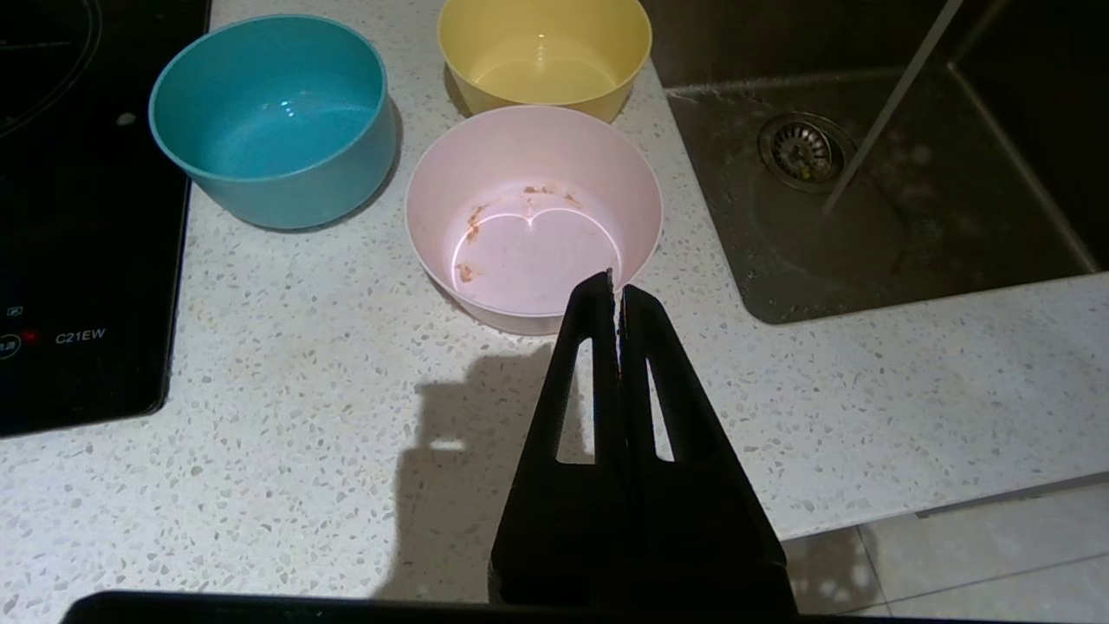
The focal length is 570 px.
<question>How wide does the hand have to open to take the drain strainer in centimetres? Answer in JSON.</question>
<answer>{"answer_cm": 10.3}</answer>
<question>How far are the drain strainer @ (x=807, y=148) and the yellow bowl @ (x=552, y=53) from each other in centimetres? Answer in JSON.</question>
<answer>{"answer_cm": 41.5}</answer>
